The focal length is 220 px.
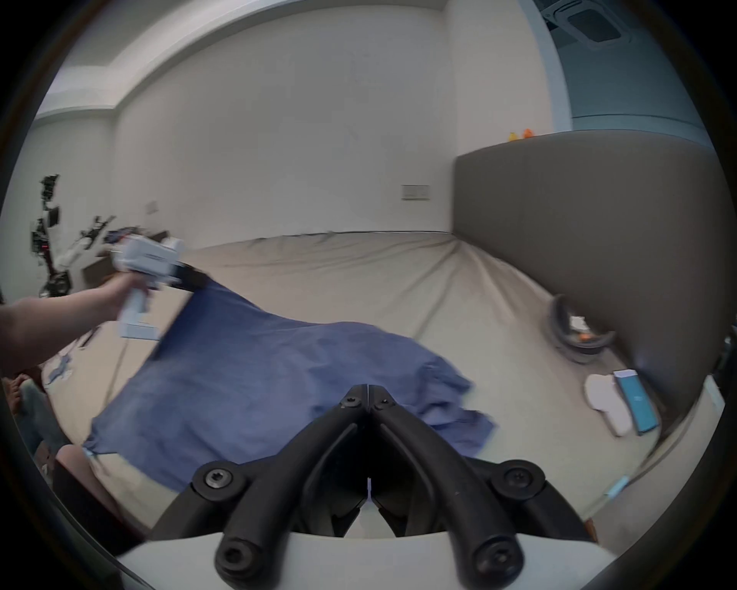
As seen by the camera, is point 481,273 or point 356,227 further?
point 356,227

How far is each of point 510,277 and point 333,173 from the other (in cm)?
113.3

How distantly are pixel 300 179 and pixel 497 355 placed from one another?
137.8 cm

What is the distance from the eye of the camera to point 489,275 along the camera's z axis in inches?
25.84

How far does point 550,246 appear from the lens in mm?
496

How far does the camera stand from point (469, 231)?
106.6 cm

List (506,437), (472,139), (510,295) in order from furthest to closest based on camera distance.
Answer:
1. (472,139)
2. (510,295)
3. (506,437)

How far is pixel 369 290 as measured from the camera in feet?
1.98

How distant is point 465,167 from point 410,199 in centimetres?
40.8

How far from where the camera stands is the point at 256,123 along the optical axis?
100.8cm

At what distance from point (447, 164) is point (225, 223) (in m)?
1.57

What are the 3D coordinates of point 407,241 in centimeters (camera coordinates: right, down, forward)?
(19.6, -27.1, 106.7)

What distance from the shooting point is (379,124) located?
3.482ft

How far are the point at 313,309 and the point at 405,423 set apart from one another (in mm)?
476

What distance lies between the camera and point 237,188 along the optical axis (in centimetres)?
119.7

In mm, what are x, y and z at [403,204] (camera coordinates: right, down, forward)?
(222, -576, 1300)

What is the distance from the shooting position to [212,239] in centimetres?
134.7

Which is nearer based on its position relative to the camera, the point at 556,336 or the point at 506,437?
the point at 506,437

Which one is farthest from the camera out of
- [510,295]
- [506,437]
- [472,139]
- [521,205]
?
[472,139]

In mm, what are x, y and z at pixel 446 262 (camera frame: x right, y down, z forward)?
(293, -123, 780)

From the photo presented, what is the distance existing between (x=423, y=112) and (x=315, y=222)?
101.0 cm

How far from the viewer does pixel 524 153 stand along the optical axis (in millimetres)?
516

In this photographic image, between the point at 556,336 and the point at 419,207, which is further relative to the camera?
the point at 419,207
